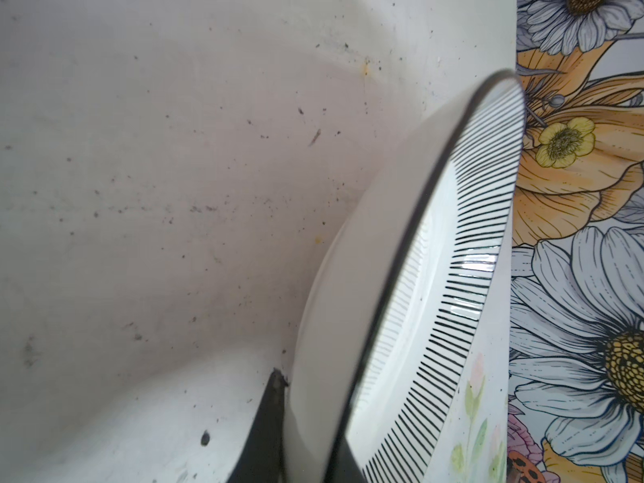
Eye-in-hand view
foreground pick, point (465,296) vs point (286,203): Point (286,203)
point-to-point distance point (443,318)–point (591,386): 0.366 meters
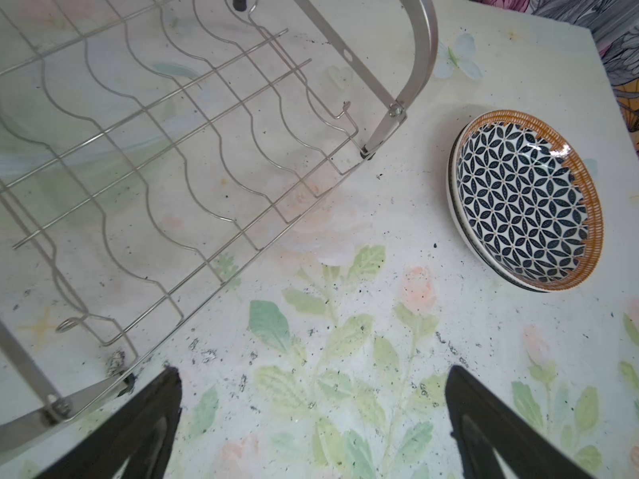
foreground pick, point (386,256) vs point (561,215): Point (386,256)
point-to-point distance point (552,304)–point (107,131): 0.524 meters
